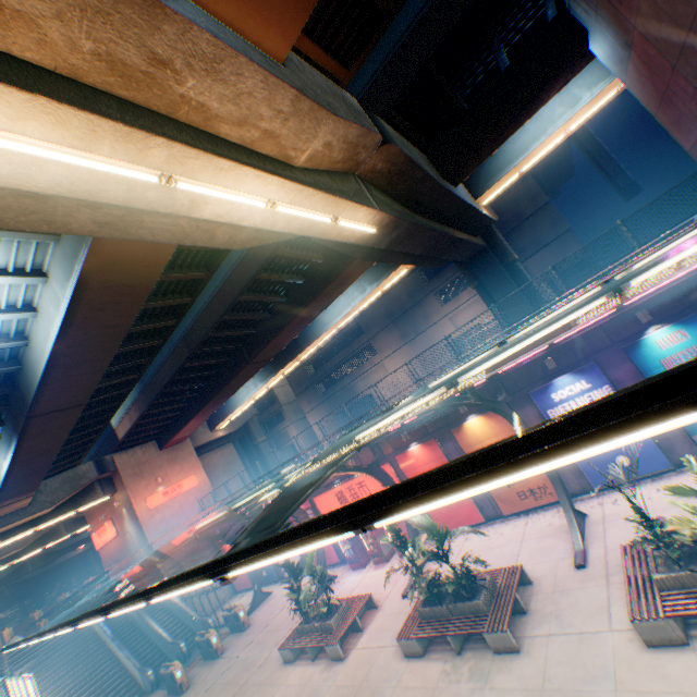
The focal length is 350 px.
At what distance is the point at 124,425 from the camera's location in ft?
88.8

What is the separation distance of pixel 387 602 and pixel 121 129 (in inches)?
697

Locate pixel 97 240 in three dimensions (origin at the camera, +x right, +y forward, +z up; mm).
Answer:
(-5948, 8258, 2568)

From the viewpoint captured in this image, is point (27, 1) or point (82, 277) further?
point (82, 277)

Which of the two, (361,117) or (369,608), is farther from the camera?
(369,608)

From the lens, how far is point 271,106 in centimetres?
665

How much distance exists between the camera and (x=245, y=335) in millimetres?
22641

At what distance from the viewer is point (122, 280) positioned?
9891mm

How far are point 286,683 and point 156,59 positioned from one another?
1900cm

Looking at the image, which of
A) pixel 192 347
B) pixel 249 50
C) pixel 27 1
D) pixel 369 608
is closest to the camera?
pixel 27 1

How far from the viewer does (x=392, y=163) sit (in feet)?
38.0

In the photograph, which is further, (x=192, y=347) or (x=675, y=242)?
(x=192, y=347)

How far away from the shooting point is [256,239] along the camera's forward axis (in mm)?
10281

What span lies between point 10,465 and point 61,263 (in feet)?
46.3

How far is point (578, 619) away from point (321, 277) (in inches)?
635

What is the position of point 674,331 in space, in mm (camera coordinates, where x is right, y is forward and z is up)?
(10763, 11500, 557)

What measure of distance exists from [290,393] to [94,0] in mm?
52369

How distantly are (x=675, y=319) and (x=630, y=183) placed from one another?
47829mm

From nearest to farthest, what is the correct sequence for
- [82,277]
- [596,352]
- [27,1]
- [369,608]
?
1. [27,1]
2. [82,277]
3. [596,352]
4. [369,608]

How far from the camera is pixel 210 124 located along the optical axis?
6336mm

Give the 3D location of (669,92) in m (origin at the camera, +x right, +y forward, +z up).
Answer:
(8.69, 9.45, 6.95)

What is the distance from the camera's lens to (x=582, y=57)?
1217cm

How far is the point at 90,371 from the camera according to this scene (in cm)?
1333
